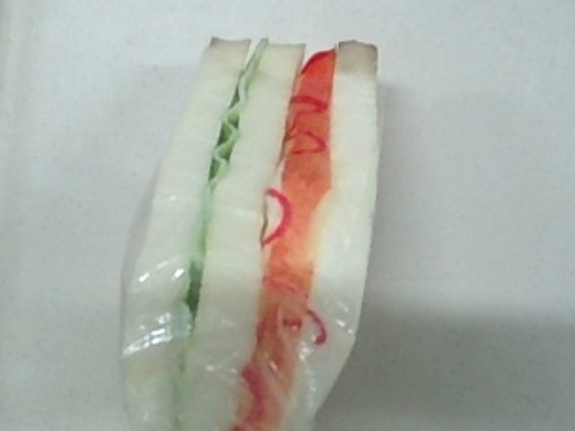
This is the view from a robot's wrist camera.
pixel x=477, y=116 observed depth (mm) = 232
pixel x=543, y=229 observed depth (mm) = 234
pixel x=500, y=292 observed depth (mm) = 235
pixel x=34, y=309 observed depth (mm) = 234
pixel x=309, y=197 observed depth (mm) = 149
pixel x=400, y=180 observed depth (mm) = 233
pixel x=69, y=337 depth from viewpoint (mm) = 235
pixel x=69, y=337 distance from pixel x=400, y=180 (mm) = 117
